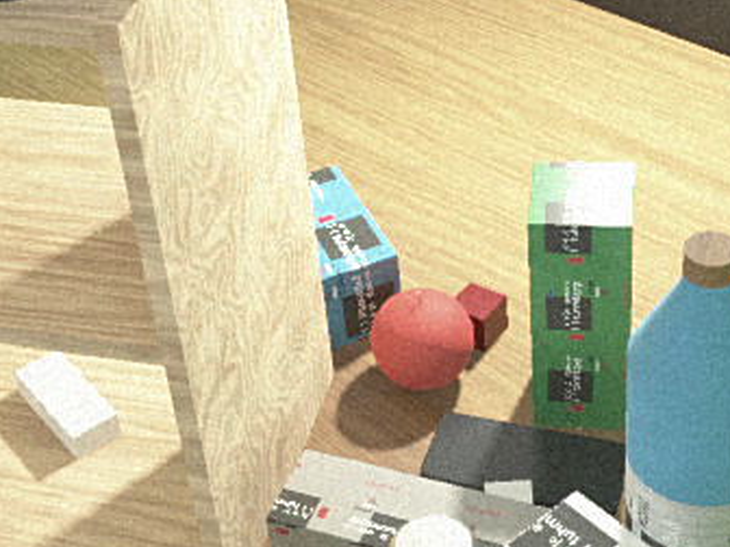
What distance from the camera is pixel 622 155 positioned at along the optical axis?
4.828ft

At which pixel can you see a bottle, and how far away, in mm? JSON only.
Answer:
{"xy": [707, 437], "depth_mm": 917}

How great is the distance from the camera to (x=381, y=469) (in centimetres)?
110.9

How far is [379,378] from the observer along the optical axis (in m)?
1.28

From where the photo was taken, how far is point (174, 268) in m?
0.94

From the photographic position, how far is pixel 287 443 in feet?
3.90

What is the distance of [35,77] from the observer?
1654 mm

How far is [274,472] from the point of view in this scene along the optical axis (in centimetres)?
116.7

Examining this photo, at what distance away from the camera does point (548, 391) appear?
3.943 ft

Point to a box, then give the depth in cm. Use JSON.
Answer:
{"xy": [68, 404], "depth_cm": 123.1}
